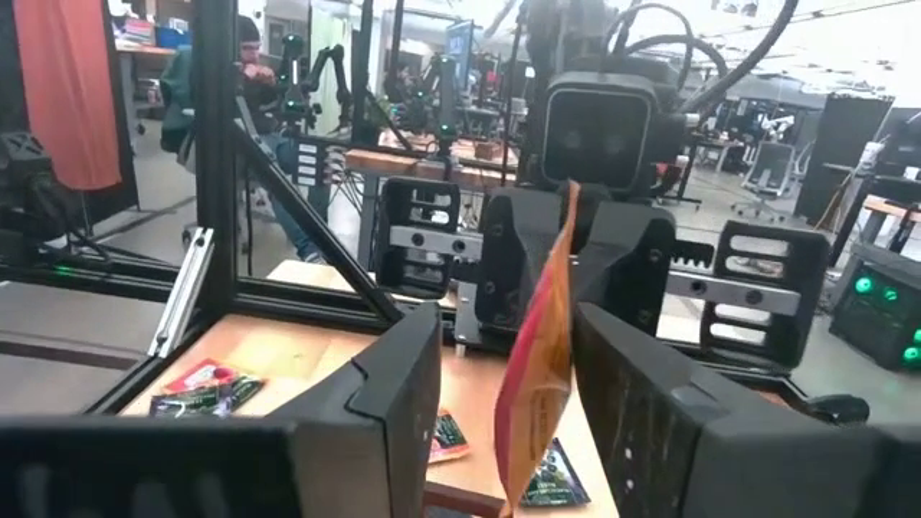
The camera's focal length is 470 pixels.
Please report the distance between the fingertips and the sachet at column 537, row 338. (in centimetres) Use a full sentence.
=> The gap from the gripper tips to the sachet at column 537, row 338 is around 1.3 cm.
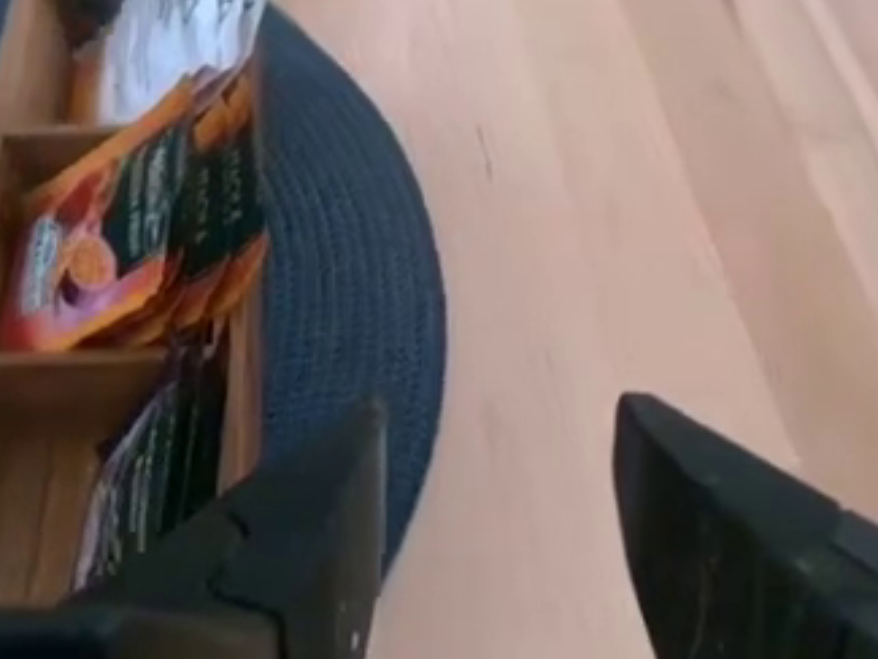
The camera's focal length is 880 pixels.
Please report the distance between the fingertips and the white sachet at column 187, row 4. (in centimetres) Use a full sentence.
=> The gap from the gripper tips to the white sachet at column 187, row 4 is around 21.3 cm.
